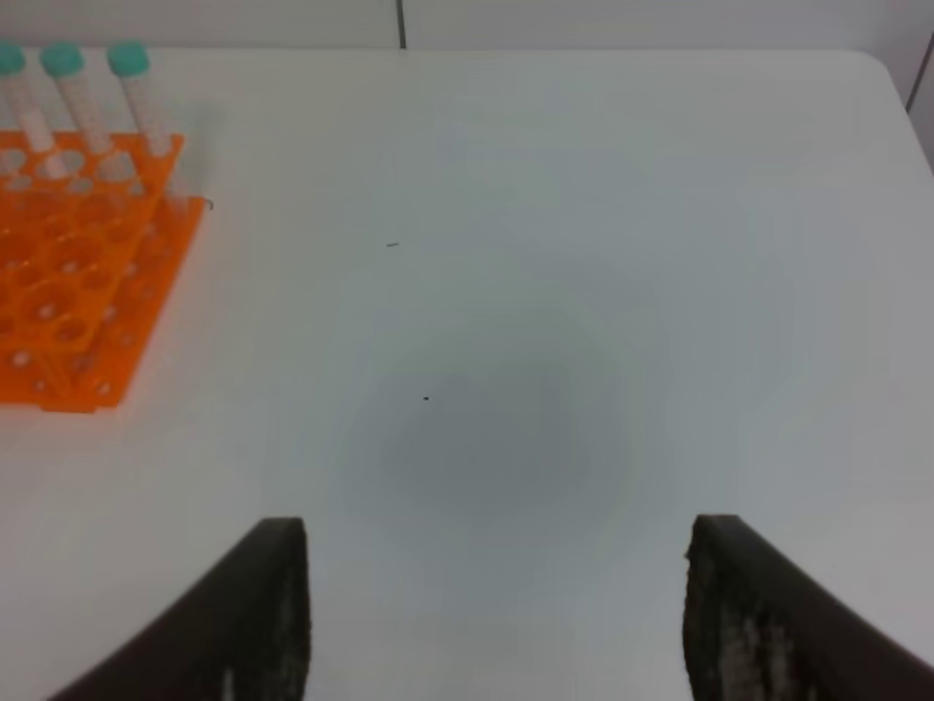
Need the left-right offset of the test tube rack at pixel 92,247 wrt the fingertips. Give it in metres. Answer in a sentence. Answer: The arm's lateral step to align the jaws with the test tube rack at pixel 92,247 is 0.185 m to the left.
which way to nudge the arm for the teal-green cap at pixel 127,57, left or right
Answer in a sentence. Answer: Relative to the gripper, the teal-green cap at pixel 127,57 is on the left.
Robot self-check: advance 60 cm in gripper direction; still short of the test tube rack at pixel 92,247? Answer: No.
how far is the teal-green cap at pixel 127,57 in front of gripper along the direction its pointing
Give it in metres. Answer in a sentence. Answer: The forward distance from the fingertips along the gripper's axis to the teal-green cap at pixel 127,57 is 0.404 m.
